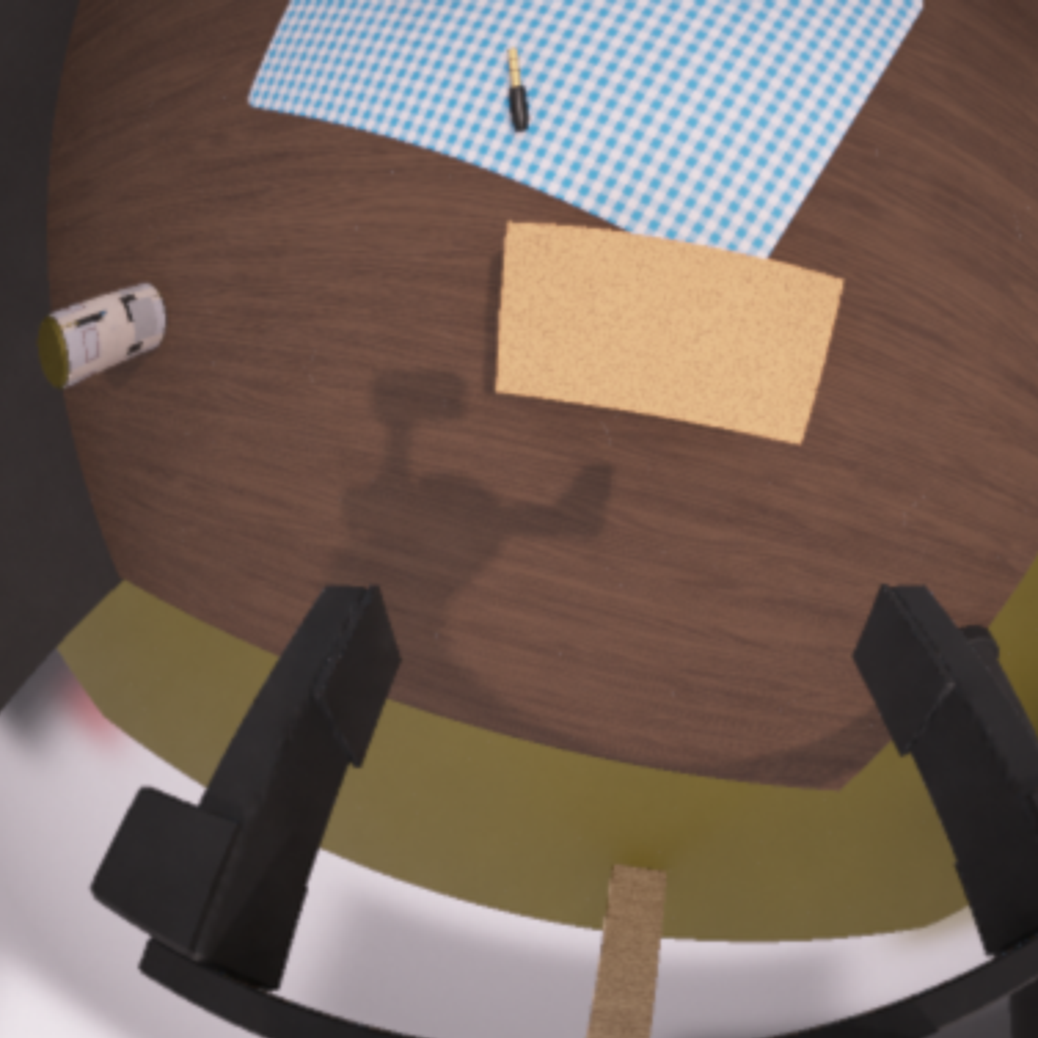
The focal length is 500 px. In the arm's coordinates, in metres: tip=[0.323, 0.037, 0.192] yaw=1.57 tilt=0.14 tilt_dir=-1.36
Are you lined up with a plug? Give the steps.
Plug: pixel (516, 94)
Where the gripper would land: (655, 396)
Error right in the image ≈ -0.084 m
Error up in the image ≈ 0.174 m
Image right, in the arm's axes = (cos(yaw), sin(yaw)) = (cos(1.57), sin(1.57)) = (0.001, 1.000)
Image up, in the arm's axes = (-sin(yaw), cos(yaw)) = (-1.000, 0.001)
Move = error right · image right + error up · image up = -0.084 · (0.001, 1.000) + 0.174 · (-1.000, 0.001) = (-0.174, -0.084) m
Goal = tip + move = (0.323, 0.037) + (-0.174, -0.084) = (0.149, -0.047) m
Length of the move = √((-0.174)² + (-0.084)²) = 0.193 m
Lined up (within 0.02 m)? 0.193 ≥ 0.02, so no
